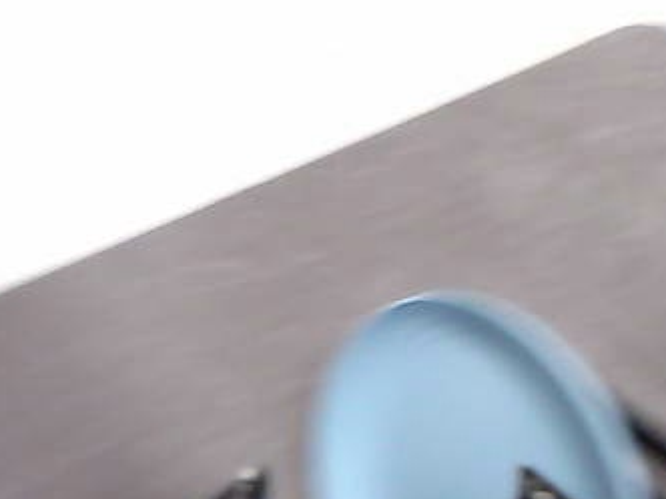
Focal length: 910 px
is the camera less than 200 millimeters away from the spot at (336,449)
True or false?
false
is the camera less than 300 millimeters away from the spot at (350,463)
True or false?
false
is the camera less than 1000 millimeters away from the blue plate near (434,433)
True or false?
true
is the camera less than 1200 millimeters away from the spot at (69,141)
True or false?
true
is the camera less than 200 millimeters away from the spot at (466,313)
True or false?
false
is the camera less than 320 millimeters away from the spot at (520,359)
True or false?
false
